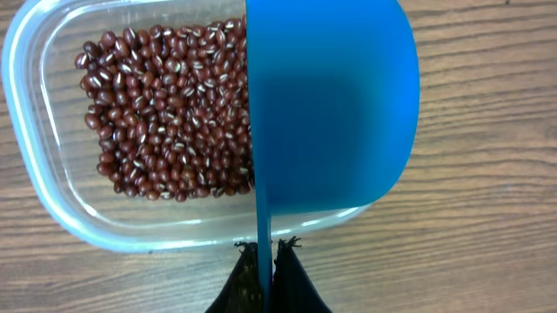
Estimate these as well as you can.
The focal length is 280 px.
Prompt: Is it pixel x=177, y=182 or pixel x=447, y=174 that's farther from the camera?
Response: From the camera's viewpoint, the farther of pixel x=177, y=182 and pixel x=447, y=174 is pixel x=447, y=174.

Prompt: Is pixel x=265, y=28 in excess of 70mm from the lens? (Y/N)
Response: Y

Prompt: the camera and pixel x=517, y=209 less than 100mm apart? (Y/N)
Response: N

Prompt: Quick one: depth of pixel x=50, y=105 in millimeters?
Response: From the lens, pixel x=50, y=105 is about 176mm away.

Prompt: What depth would a depth sensor at the camera report for pixel x=113, y=36 in millimeters?
Response: The distance from the camera to pixel x=113, y=36 is 140mm.

